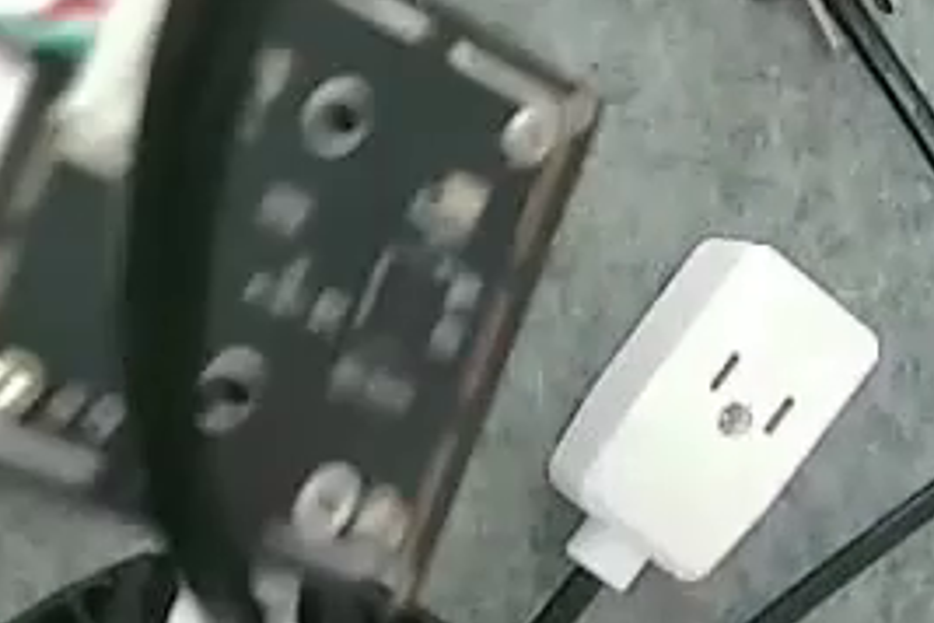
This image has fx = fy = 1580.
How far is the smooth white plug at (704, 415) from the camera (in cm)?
25.0
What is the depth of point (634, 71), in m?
0.273
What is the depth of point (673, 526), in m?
0.250
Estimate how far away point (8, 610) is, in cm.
23.9
